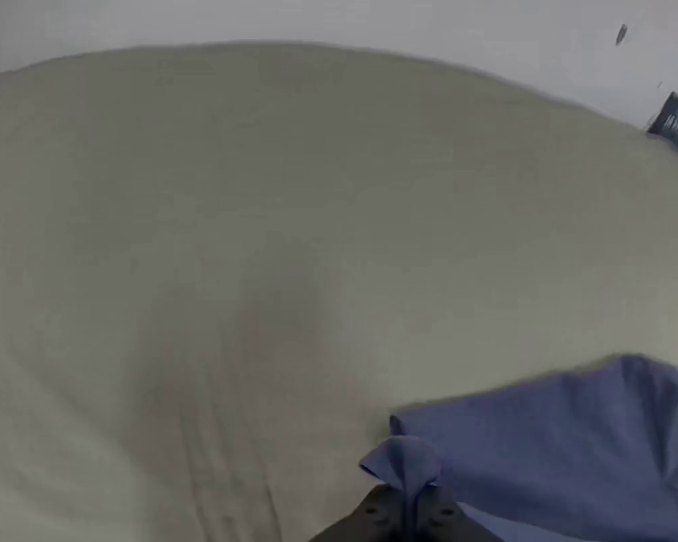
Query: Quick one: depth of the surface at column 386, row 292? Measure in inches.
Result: 9.9 inches
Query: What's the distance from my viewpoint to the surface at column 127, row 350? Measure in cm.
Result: 20.6 centimeters
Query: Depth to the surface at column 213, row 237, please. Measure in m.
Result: 0.270 meters
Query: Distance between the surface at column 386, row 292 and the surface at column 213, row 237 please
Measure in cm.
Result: 13.0 centimeters
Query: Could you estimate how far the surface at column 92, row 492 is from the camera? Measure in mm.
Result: 152 millimeters
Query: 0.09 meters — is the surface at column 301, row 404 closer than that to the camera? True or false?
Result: false
